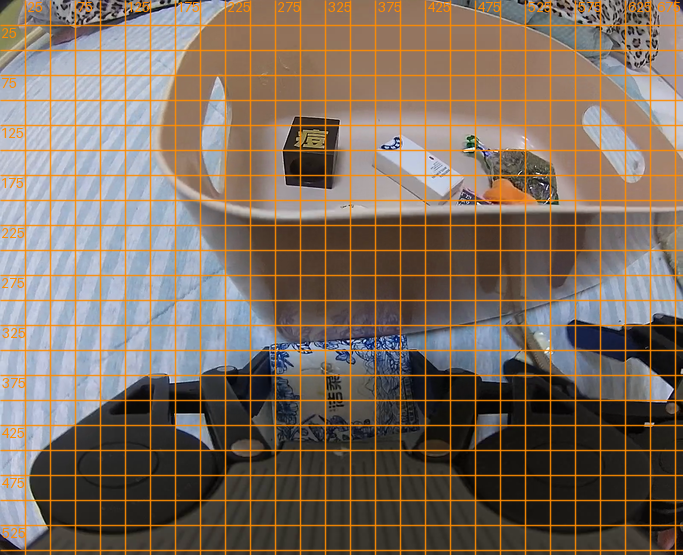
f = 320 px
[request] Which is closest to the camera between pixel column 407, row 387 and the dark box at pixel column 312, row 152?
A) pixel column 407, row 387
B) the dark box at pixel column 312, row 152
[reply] A)
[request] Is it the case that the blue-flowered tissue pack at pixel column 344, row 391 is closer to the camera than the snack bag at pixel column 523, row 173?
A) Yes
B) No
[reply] A)
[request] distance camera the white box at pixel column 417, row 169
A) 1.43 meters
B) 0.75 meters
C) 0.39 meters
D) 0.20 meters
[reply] D)
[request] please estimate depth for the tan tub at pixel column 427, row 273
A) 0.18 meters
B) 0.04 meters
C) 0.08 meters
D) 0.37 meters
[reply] C)
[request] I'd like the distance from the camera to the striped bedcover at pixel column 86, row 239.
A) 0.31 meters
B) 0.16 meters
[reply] B)
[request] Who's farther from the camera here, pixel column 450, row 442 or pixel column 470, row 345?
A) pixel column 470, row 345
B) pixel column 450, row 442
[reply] A)
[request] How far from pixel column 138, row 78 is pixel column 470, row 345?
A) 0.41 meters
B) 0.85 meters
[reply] A)
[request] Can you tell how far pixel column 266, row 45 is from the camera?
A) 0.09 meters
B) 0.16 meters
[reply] B)
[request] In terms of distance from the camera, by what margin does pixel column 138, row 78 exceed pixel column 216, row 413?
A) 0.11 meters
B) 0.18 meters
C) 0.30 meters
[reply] B)
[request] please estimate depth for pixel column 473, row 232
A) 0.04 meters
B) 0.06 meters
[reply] B)
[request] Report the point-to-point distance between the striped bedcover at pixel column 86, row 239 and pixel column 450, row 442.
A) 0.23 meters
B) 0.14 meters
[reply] A)
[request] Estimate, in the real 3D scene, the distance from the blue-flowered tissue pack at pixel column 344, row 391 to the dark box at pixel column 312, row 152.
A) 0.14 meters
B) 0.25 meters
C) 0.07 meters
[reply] A)
